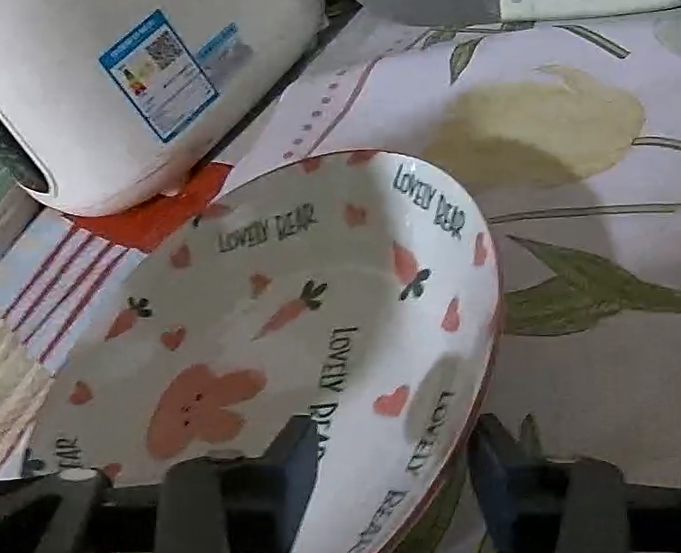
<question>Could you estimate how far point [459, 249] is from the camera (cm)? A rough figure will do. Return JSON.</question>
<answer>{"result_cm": 20}</answer>
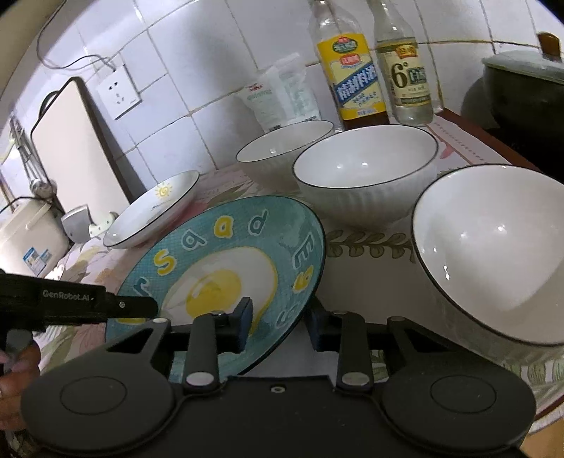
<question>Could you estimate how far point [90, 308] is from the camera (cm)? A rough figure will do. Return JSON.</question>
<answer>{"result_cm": 14}</answer>
